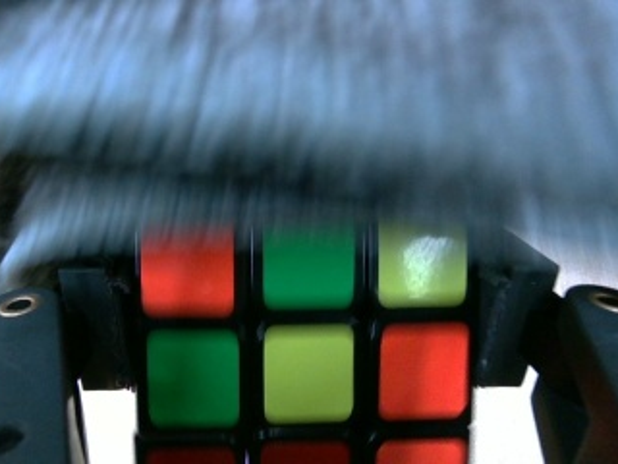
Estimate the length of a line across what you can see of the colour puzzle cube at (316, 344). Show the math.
Actual size ≈ 6.1 cm
Opposite edges: (136, 344), (472, 344)
Size in the image = 472 - 136 = 336 px
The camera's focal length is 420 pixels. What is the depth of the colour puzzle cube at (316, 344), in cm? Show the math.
Depth = focal length × actual size / size in the image = 420 × 6.1 / 336 = 7.6 cm
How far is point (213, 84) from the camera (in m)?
0.08
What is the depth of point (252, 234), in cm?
7.4
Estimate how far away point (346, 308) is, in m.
0.07
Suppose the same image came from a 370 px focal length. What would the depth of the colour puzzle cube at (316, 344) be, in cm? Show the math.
Depth = focal length × actual size / size in the image = 370 × 6.1 / 336 = 6.7 cm
